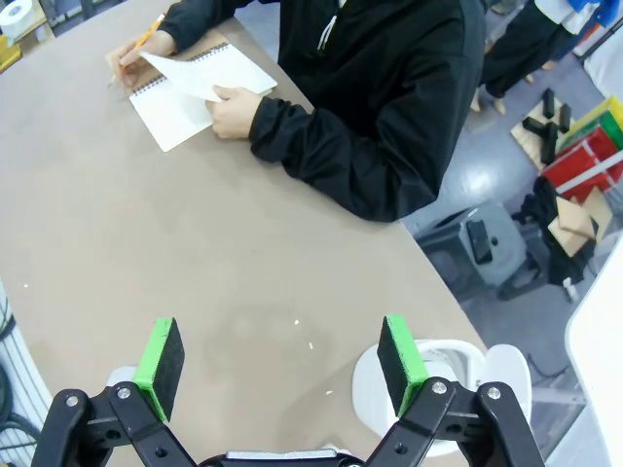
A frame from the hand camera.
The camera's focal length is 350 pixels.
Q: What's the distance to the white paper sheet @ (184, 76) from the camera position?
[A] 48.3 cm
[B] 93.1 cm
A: A
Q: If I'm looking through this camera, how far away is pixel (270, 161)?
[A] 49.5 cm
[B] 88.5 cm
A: A
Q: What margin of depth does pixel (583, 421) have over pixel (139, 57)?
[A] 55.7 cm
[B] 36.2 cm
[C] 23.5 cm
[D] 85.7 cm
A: D
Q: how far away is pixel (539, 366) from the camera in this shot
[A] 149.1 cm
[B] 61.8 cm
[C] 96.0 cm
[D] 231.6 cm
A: A
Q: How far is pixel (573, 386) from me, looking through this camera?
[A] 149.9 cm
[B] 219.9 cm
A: A
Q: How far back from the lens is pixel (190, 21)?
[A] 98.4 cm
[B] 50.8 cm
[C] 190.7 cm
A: B
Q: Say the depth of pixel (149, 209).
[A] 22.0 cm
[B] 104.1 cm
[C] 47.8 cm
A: C
